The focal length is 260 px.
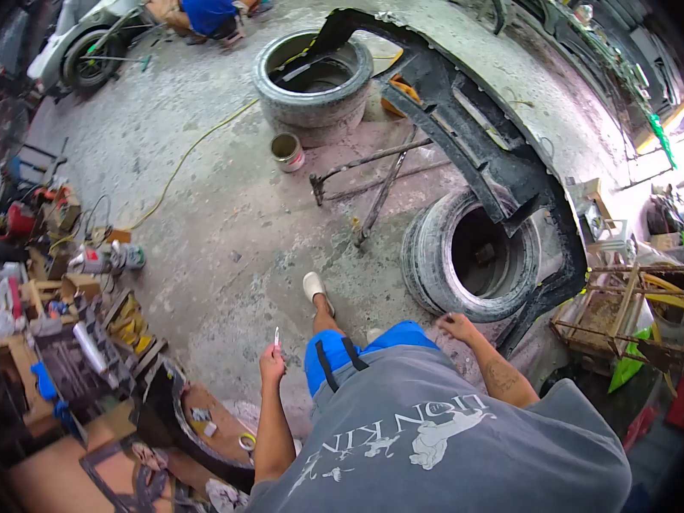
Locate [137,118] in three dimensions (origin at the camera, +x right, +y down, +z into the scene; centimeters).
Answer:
(-163.3, -112.0, 140.6)

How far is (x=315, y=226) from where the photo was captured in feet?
4.75

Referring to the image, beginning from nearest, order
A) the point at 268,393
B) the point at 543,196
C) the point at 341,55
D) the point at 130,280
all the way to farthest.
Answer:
1. the point at 268,393
2. the point at 543,196
3. the point at 341,55
4. the point at 130,280

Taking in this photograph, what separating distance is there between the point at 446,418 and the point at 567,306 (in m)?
1.94

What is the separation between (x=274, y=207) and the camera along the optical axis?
141.3 cm

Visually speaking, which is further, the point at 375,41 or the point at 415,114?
the point at 375,41

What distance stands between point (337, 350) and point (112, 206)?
2012mm

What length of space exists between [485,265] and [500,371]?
1.20 meters

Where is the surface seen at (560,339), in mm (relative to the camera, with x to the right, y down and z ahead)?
(1527, 574, 1284)

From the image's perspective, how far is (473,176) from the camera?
37.04 inches

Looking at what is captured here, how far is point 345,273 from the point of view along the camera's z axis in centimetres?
141.5

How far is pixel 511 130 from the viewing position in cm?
82.5

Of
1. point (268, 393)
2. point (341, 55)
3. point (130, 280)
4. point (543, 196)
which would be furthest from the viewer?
point (130, 280)

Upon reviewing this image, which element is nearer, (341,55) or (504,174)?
(504,174)

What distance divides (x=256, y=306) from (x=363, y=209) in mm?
808

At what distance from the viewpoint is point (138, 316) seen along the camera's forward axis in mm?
1362

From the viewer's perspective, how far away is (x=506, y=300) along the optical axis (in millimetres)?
967

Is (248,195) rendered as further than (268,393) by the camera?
Yes

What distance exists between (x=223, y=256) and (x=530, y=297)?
1.61m

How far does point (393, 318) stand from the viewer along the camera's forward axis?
55.84 inches

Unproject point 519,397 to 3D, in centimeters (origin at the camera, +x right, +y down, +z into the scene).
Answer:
(30.9, 24.3, 32.8)

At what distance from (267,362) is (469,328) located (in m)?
0.51

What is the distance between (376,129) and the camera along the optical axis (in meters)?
1.47
